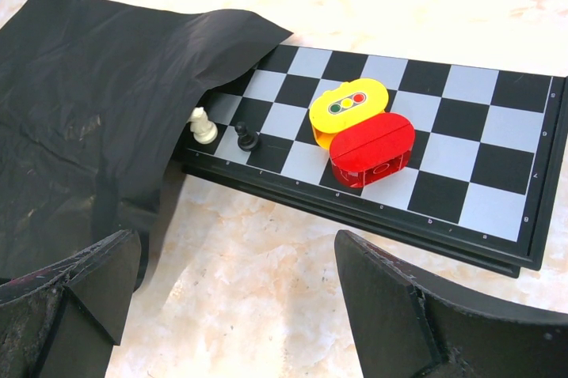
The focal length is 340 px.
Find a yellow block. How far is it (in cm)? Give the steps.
Location: (348, 104)
Edges: (312, 129), (380, 83)
Size in the image = sqrt((380 - 312)^2 + (129 - 83)^2) = 82 px
True size ≈ 6.6 cm
Depth = focal length * true size / size in the image = 340 * 6.6 / 82 = 27.4 cm
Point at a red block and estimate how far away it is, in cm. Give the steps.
Location: (370, 148)
Edges: (333, 168), (414, 130)
Size in the image = sqrt((414 - 333)^2 + (168 - 130)^2) = 89 px
True size ≈ 6.4 cm
Depth = focal length * true size / size in the image = 340 * 6.4 / 89 = 24.4 cm
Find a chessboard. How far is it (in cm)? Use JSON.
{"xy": [463, 206], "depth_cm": 25.3}
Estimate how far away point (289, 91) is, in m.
0.34
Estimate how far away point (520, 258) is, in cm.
22.9
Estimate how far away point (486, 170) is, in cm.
25.7
